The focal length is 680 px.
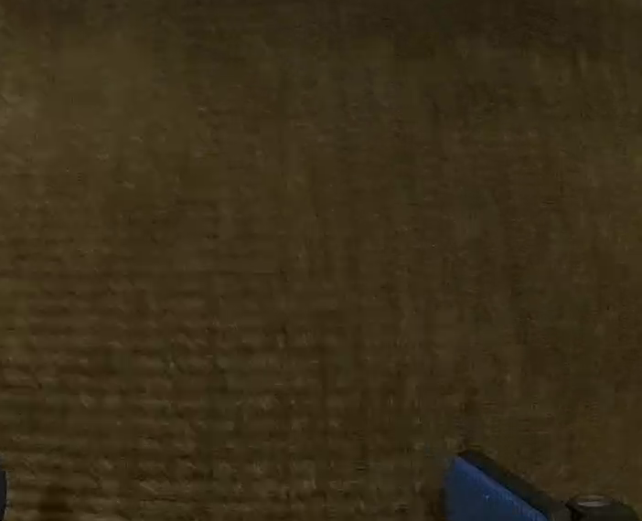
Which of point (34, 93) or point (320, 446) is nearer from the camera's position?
point (320, 446)

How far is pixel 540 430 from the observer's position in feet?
0.644

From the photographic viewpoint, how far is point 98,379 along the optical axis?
18.7 centimetres

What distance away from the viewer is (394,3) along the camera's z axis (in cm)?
24.1

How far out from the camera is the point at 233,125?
0.225m

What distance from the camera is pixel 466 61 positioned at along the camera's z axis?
0.793 ft

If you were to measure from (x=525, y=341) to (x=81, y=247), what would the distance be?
0.141 meters

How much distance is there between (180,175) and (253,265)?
40mm

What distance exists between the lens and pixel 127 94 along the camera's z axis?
8.97 inches

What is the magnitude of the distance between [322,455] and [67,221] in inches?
4.21

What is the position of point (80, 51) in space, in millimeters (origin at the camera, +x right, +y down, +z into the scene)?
(-87, -79, 234)

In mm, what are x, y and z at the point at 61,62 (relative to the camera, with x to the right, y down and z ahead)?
(-94, -75, 233)

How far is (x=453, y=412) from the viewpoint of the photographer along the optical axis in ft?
0.642

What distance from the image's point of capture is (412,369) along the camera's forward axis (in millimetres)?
199

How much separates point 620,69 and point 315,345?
167 mm

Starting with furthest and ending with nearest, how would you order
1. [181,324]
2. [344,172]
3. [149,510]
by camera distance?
[344,172] > [181,324] > [149,510]

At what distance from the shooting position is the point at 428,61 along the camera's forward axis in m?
0.240

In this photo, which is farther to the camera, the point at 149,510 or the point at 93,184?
the point at 93,184

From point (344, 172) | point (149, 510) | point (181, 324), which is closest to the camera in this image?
point (149, 510)

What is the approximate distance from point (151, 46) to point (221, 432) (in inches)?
5.52

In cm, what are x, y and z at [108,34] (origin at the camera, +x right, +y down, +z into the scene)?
(-7.7, -8.5, 23.6)
